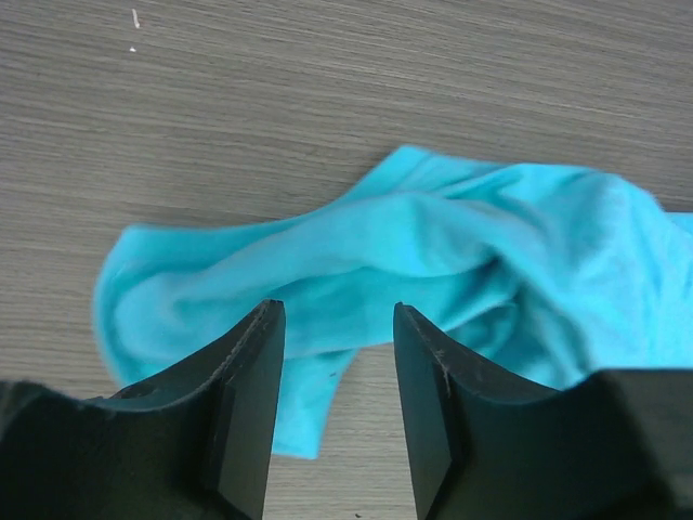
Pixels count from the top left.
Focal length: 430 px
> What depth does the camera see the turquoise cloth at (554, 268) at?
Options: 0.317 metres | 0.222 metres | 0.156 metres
0.222 metres
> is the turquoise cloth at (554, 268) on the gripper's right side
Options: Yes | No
Yes
